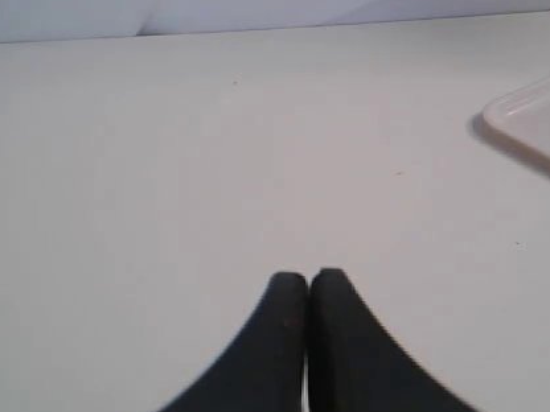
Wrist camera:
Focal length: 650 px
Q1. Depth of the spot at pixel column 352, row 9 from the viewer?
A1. Approximately 653 mm.

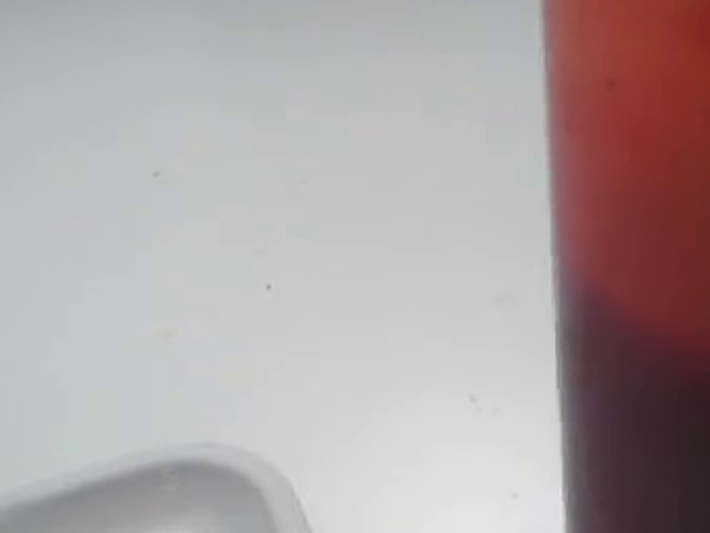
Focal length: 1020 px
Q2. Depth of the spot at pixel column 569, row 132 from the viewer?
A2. Approximately 134 mm.

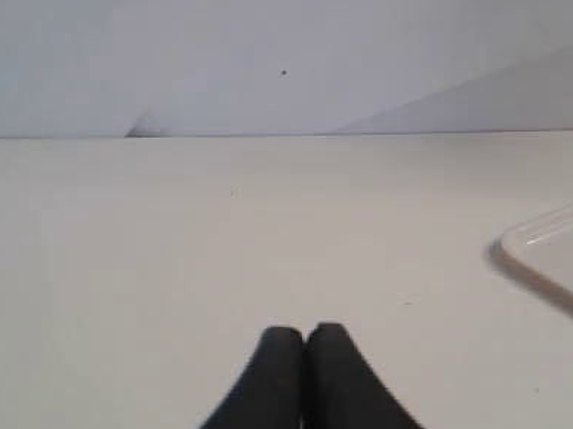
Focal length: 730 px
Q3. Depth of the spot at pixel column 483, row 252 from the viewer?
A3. Approximately 508 mm.

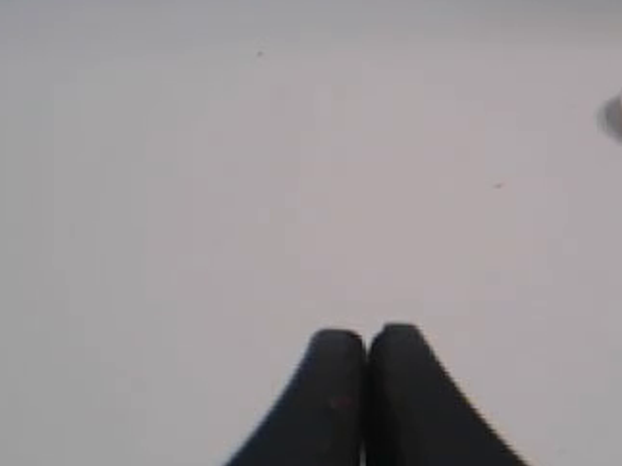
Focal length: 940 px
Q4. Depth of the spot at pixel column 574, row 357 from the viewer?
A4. Approximately 355 mm.

